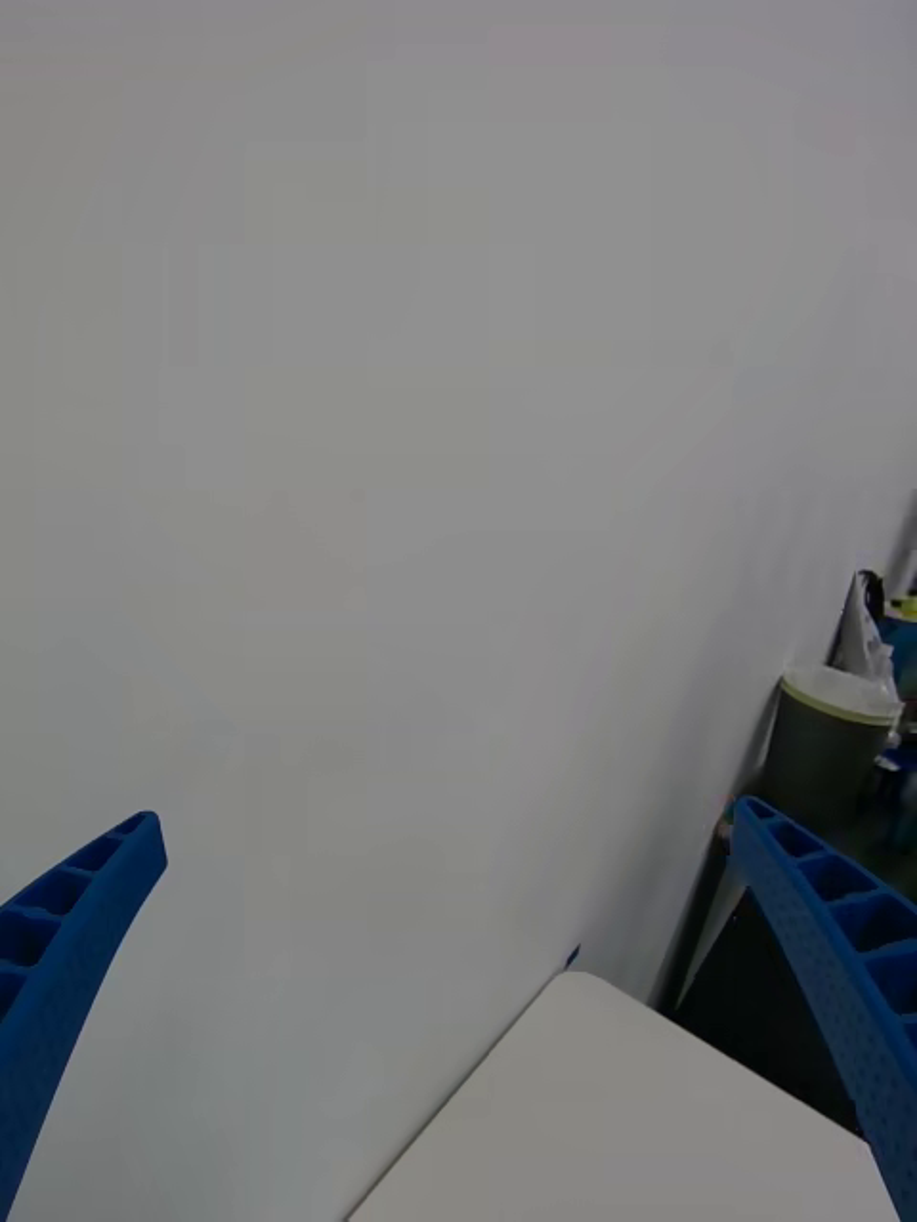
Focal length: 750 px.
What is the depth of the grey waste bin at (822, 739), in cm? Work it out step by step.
Actual span ≈ 17.2 cm
Opposite edges: (776, 725), (868, 767)
Span in pixels = √((868 − 776)² + (767 − 725)²) = 101 px
Depth = focal length × actual span / span in pixels = 750 × 17.2 / 101 = 127.7 cm
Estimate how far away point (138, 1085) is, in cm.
30.5
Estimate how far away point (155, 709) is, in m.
0.26
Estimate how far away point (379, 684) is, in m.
0.36
